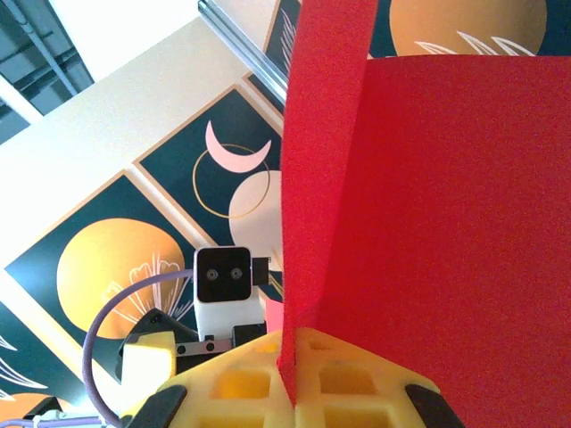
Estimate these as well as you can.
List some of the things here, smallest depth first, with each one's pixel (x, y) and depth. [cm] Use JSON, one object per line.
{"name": "metal pole", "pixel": [230, 33], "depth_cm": 89.7}
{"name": "metal pole", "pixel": [18, 14], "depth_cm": 227.5}

